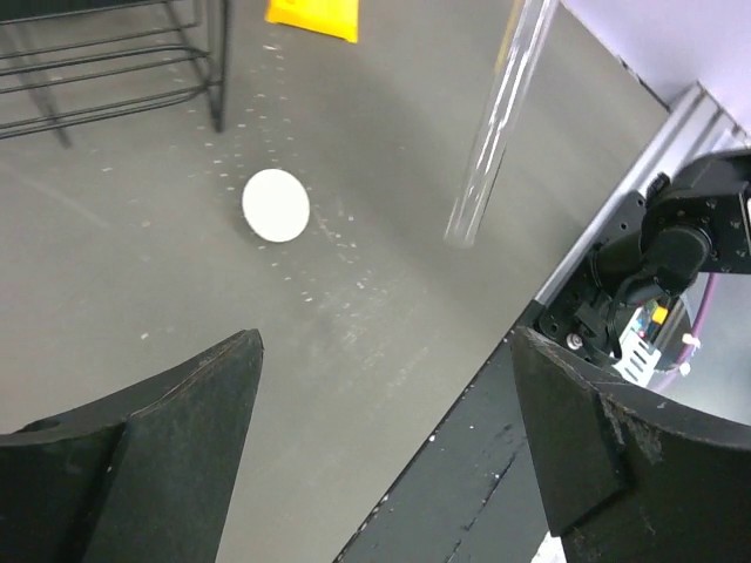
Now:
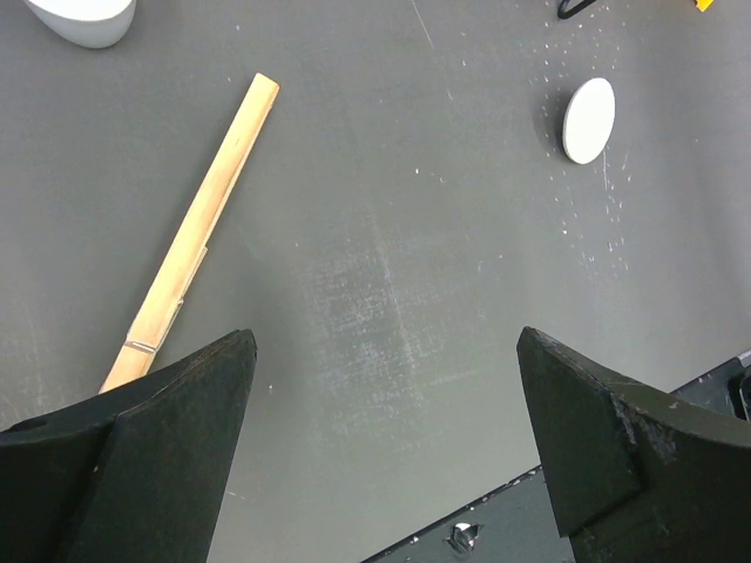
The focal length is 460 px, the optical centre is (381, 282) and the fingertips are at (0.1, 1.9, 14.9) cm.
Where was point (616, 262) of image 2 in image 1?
[372, 293]
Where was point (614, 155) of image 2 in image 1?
[326, 208]
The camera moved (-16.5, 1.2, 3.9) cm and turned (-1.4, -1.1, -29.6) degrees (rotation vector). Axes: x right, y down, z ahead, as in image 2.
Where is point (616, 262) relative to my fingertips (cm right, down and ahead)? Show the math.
Match in image 1: (372, 293)
Lens distortion: small
Without the rotation = (372, 293) rotated by (1.4, 1.1, 29.6) degrees = (379, 279)
Shift in x = 379 - 616 = -237 px
Pixels from centre = 379 - 381 = -2 px
Depth = (focal length × move right - pixels from centre × move ahead) / shift = (460 × (-16.5) - (-2) × 3.9) / (-237) = (-7590 - (-7.8)) / (-237) = -7582.2 / (-237) = 32.0 cm
Right of the camera ≈ 16.5 cm
Down from the camera ≈ -1.4 cm
From the fingertips = (right, down, depth) - fingertips = (16.5, -1.4, 32.0) - (0.1, 1.9, 14.9) = (16.4, -3.3, 17.1) cm
Would closing now pinch that exact spot? no
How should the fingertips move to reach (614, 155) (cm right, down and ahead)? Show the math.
Match in image 1: (326, 208)
Lens distortion: small
Without the rotation = (326, 208) rotated by (1.4, 1.1, 29.6) degrees = (381, 182)
Shift in x = 381 - 614 = -233 px
Pixels from centre = 381 - 381 = 0 px
Depth = (focal length × move right - pixels from centre × move ahead) / shift = (460 × (-16.5) - 0 × 3.9) / (-233) = (-7590 - 0) / (-233) = -7590 / (-233) = 32.6 cm
Right of the camera ≈ 16.7 cm
Down from the camera ≈ -9.1 cm
From the fingertips = (right, down, depth) - fingertips = (16.7, -9.1, 32.6) - (0.1, 1.9, 14.9) = (16.6, -11.0, 17.7) cm
Would closing now pinch that exact spot? no
